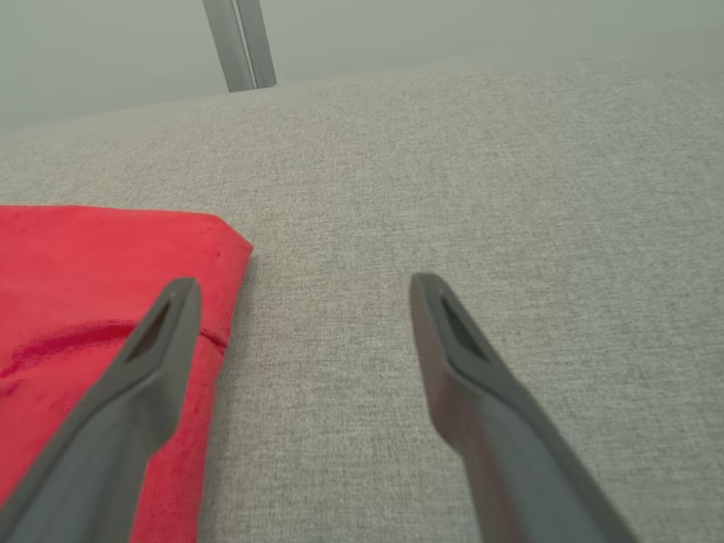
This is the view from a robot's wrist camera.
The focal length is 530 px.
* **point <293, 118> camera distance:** 35.6 cm
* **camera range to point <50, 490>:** 6.0 cm
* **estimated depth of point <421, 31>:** 71.3 cm
